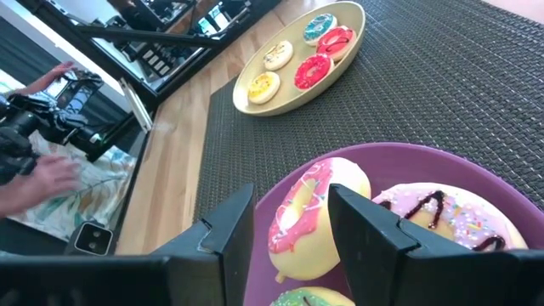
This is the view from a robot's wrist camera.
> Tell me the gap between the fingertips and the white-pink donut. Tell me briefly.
That's about 78 millimeters.
